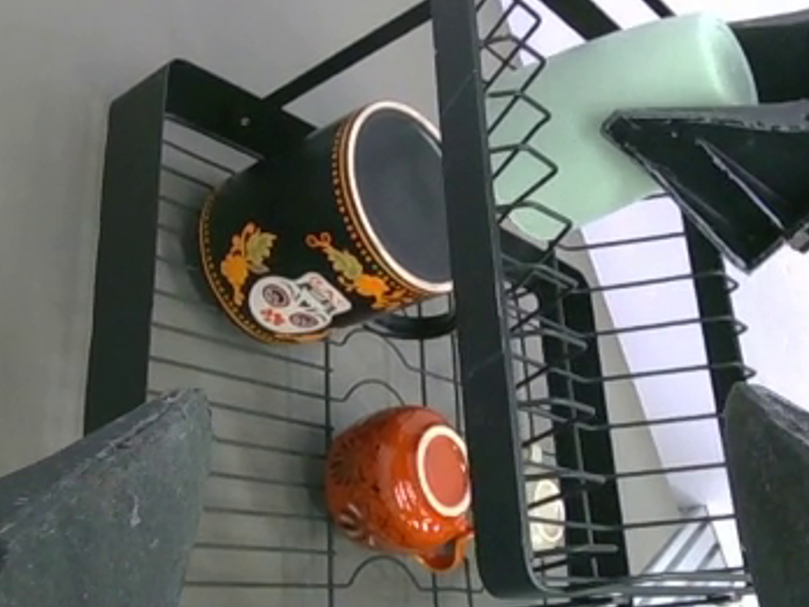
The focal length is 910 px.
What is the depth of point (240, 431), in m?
0.483
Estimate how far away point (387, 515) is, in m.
0.481
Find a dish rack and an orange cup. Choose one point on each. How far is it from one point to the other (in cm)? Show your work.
Dish rack: at (331, 591), depth ≈ 49.6 cm
Orange cup: at (396, 468), depth ≈ 48.1 cm
Difference in the image plane ≈ 8.0 cm
Depth difference = 49.6 - 48.1 = 1.5 cm
Total distance = sqrt(difference in the image plane^2 + depth difference^2) = sqrt(8.0^2 + 1.5^2) = 8.1 cm
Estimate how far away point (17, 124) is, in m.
0.441
